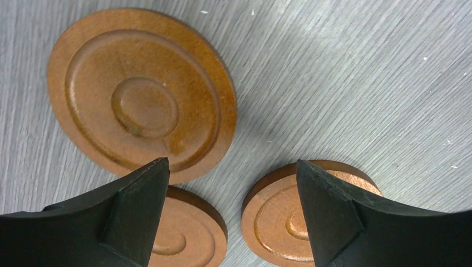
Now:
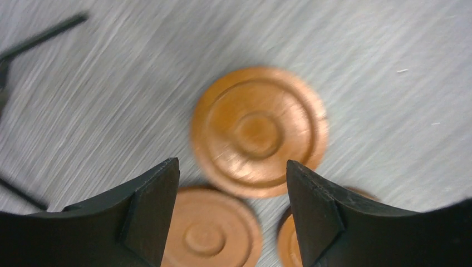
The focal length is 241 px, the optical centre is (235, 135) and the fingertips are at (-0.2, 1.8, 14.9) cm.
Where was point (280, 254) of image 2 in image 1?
[248, 243]
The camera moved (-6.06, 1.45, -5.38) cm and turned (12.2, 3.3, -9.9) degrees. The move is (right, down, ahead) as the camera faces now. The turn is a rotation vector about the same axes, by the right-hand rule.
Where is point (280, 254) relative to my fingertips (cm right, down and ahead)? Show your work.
In image 1: (248, 243)
Lens distortion: small
Corrected for the turn = (248, 243) rotated by (-12.2, -3.3, 9.9) degrees = (209, 312)
Disparity in x = 209 - 280 = -71 px
Pixels from centre = 209 - 235 = -26 px
Depth = (focal length * move right - pixels from centre * move ahead) / disparity = (241 * (-6.06) - (-26) * (-5.38)) / (-71) = (-1460.46 - 139.88) / (-71) = -1600.34 / (-71) = 22.5 cm
Right of the camera = (x - centre x) * depth / focal length = (280 - 235) * 22.5 / 241 = 4.2 cm
Down from the camera = (y - centre y) * depth / focal length = (254 - 135) * 22.5 / 241 = 11.1 cm
Offset = (right, down, depth) - fingertips = (4.2, 11.1, 22.5) - (-0.2, 1.8, 14.9) = (4.4, 9.3, 7.6) cm
If I closed now, would that point be between the fingertips? no
